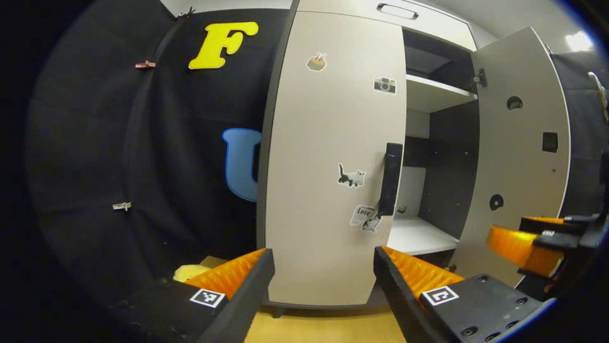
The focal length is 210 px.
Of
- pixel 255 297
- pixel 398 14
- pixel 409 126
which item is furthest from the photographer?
pixel 409 126

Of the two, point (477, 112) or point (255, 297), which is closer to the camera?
point (255, 297)

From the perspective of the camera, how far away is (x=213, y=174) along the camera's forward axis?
0.749 metres

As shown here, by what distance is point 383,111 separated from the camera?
0.342 metres

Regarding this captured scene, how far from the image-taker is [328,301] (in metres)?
0.425

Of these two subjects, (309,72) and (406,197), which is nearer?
(309,72)

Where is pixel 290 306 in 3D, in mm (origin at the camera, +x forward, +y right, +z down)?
(435, -49, 422)

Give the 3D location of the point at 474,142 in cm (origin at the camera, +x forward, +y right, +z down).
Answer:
(38.0, 43.7, -7.6)

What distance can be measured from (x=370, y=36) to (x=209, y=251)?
3.551ft

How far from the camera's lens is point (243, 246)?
0.804m

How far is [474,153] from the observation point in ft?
1.241

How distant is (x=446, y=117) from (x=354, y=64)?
40.3 centimetres

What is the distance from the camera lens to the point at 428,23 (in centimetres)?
30.4

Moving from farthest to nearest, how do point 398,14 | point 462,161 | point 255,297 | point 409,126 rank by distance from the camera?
point 409,126 → point 462,161 → point 398,14 → point 255,297

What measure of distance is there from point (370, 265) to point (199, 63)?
1013mm

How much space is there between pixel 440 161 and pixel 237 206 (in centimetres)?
77.1

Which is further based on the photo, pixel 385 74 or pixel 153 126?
pixel 153 126

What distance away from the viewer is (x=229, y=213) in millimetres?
776

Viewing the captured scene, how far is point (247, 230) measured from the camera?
2.588 ft

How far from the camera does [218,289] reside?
8.7 cm

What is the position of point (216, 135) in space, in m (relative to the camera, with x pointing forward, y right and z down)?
(0.725, -0.349, -0.153)

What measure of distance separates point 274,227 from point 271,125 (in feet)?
0.733

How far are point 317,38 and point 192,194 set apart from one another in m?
0.789
